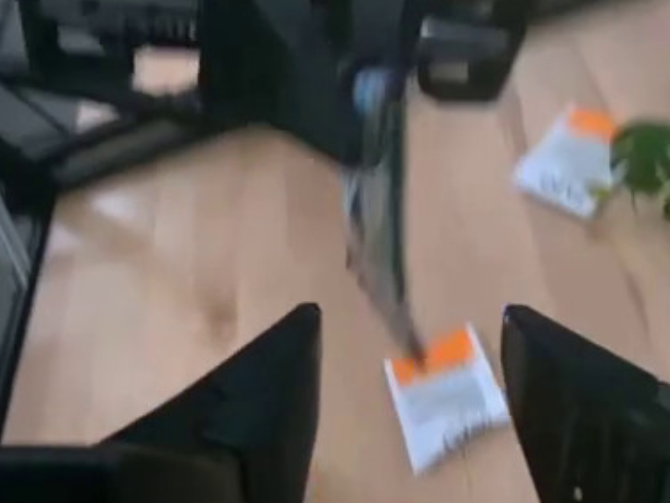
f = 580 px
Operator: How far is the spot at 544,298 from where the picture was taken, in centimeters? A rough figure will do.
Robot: 37 centimeters from the camera.
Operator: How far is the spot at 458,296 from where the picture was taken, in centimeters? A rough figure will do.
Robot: 40 centimeters from the camera.
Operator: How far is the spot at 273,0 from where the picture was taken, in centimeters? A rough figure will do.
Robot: 18 centimeters from the camera.
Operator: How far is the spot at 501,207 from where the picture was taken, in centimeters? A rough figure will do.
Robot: 42 centimeters from the camera.
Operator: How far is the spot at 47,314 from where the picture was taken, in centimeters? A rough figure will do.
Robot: 56 centimeters from the camera.
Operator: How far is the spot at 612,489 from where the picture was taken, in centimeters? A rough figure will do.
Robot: 7 centimeters from the camera.
